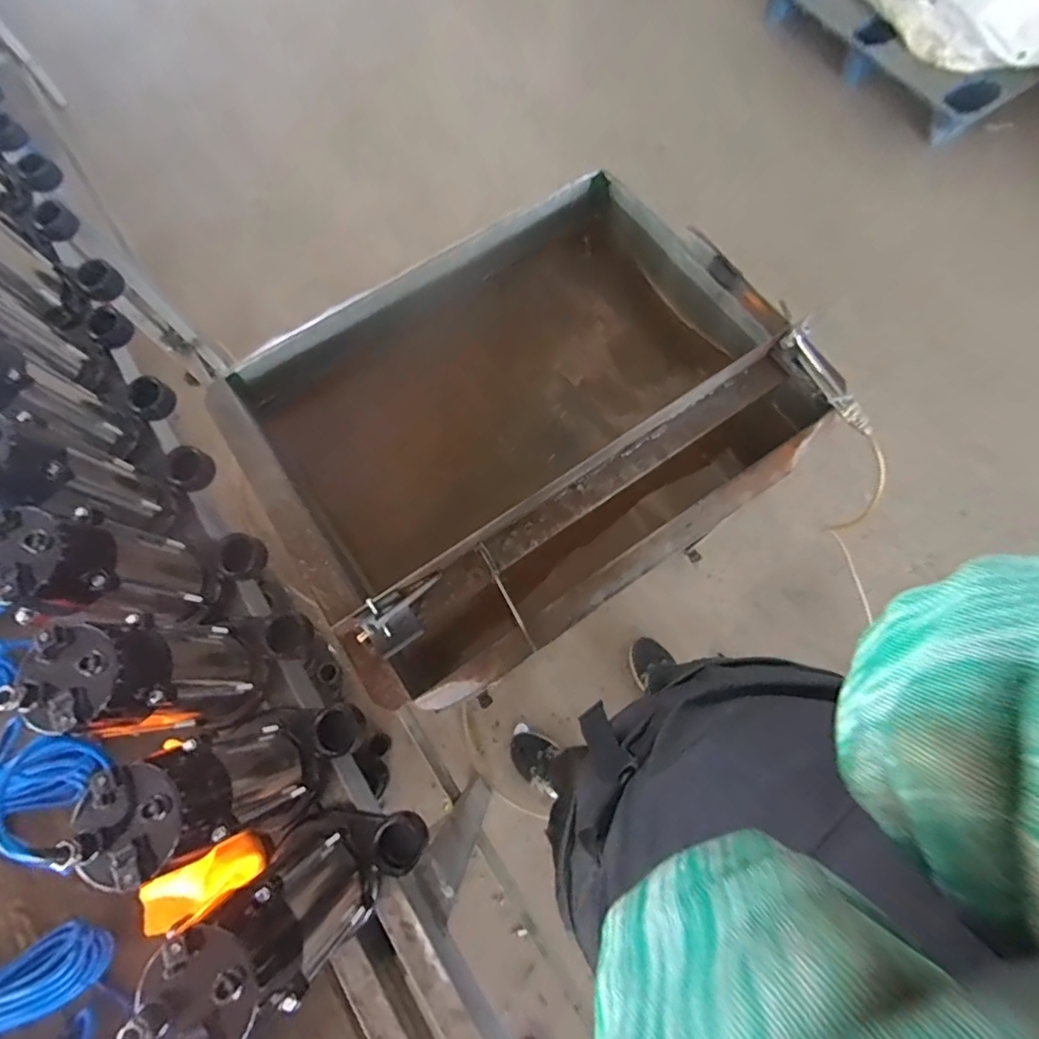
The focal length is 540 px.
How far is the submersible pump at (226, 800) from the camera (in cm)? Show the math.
Opposite edges: (55, 851), (365, 720)
Physical span ~ 31.4 cm
Span in the image = sqrt((365 - 55)**2 + (851 - 720)**2) = 337 px
Distance from the camera = focal length * physical span / span in the image = 540 * 31.4 / 337 = 50.3 cm
